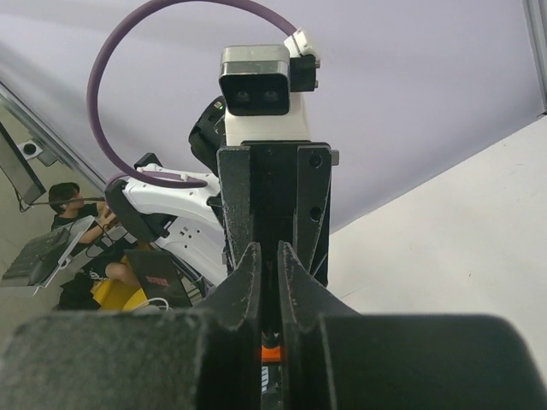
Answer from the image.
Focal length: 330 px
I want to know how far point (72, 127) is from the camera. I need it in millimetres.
742 mm.

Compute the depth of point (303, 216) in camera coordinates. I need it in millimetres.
202 mm.

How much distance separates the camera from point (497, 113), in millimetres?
810 mm.

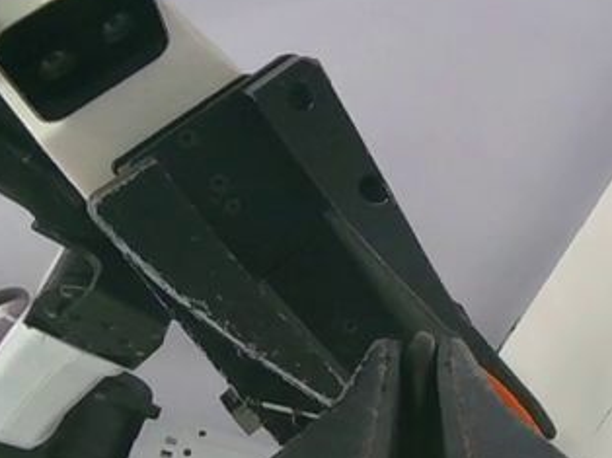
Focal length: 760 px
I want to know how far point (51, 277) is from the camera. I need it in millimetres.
354 mm.

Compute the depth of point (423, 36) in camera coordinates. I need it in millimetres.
781 mm.

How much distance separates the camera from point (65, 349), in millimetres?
400 mm.

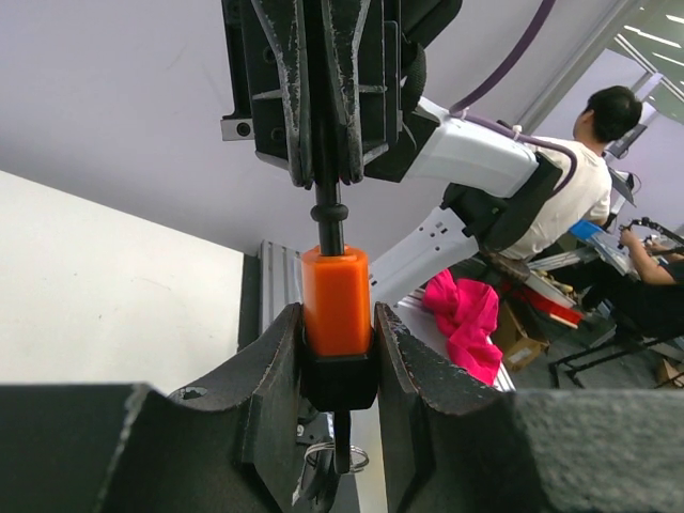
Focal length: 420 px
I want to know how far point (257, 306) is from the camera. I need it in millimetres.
688 mm.

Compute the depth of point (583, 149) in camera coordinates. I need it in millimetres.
1765 mm.

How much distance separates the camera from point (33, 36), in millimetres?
554 mm.

